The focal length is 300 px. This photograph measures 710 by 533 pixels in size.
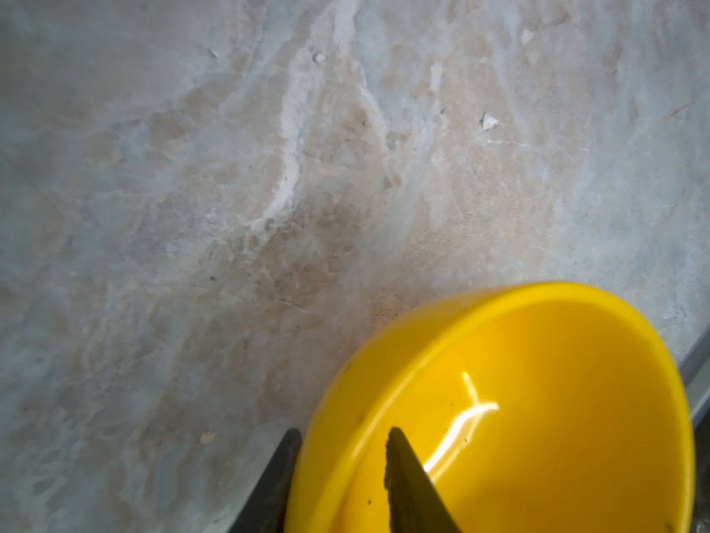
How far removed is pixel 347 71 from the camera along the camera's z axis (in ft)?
0.350

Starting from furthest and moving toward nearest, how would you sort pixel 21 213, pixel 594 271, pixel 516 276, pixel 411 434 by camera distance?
pixel 594 271 > pixel 516 276 > pixel 411 434 > pixel 21 213

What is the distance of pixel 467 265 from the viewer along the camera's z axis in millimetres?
129

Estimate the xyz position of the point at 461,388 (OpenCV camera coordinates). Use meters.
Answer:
(0.045, 0.049, 0.128)

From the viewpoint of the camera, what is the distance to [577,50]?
5.89 inches

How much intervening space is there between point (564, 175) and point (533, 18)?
0.218 ft

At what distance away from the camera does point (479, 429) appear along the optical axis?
133 mm

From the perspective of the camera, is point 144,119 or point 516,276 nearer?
point 144,119

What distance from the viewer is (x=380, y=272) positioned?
11.4cm

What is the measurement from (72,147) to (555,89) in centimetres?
18.9

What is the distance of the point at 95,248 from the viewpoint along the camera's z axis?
0.081 m

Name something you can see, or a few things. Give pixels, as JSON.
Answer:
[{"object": "yellow bowl", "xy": [547, 392]}]

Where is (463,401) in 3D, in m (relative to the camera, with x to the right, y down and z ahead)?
(0.046, 0.055, 0.129)

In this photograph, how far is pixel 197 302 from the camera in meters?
0.091

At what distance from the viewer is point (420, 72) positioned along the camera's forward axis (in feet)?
0.386

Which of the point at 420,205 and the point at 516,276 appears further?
the point at 516,276

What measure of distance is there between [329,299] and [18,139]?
0.308ft

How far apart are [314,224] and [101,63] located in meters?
0.071
